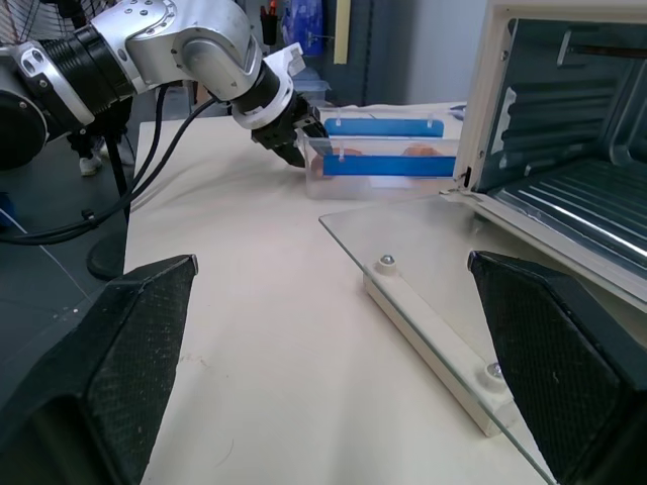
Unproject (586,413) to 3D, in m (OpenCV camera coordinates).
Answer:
(0.042, 0.027, 0.062)

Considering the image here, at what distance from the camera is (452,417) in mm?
198

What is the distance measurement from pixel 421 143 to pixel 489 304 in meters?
0.32

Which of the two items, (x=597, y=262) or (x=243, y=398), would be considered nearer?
(x=243, y=398)

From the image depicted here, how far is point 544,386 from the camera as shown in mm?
72

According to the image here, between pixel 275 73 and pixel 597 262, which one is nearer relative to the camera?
pixel 597 262

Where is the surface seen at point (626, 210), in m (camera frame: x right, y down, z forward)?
(0.239, -0.024, 0.306)

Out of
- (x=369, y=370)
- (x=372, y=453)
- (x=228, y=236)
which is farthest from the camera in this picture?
(x=228, y=236)

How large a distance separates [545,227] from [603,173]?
130 mm

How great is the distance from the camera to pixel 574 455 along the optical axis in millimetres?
64

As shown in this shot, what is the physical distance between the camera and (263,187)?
44.0 cm

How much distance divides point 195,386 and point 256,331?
0.164 feet

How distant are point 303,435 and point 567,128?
0.36 meters

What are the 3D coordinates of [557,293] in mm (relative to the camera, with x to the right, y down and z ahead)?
(43, 9, 72)

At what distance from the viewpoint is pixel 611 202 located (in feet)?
1.04

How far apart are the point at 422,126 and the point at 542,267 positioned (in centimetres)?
42.9

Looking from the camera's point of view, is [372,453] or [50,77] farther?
[50,77]

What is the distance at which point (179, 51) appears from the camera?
0.30 meters

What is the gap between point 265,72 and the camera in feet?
1.14

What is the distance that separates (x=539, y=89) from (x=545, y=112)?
2.5 cm

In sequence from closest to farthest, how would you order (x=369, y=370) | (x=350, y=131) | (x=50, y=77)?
(x=369, y=370), (x=50, y=77), (x=350, y=131)

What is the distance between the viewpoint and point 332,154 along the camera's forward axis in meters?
0.38

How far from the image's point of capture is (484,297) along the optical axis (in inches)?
3.80
